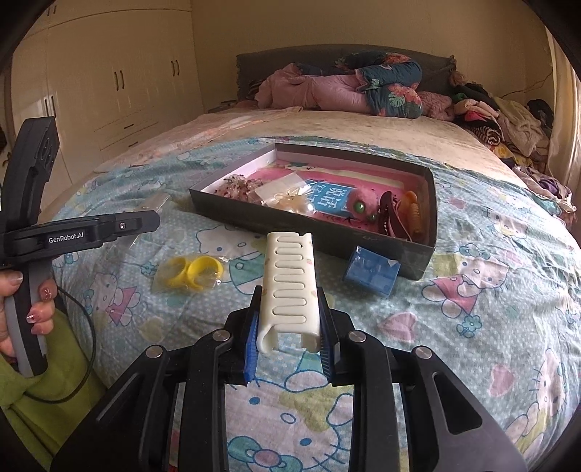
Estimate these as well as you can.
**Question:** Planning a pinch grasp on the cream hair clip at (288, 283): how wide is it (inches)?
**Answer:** Approximately 1.0 in.

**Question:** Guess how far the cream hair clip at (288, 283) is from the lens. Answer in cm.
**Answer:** Depth: 10.5 cm.

